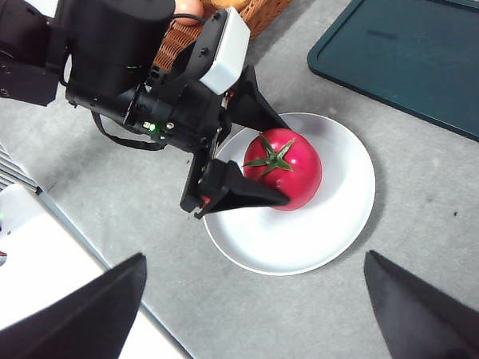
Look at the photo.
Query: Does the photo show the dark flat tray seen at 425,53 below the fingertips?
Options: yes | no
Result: no
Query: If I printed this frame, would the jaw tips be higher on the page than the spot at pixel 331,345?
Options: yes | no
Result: yes
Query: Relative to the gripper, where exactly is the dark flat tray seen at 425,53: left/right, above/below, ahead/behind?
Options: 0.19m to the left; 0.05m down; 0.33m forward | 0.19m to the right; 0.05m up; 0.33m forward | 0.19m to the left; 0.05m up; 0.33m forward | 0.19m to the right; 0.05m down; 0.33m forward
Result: 0.19m to the right; 0.05m up; 0.33m forward
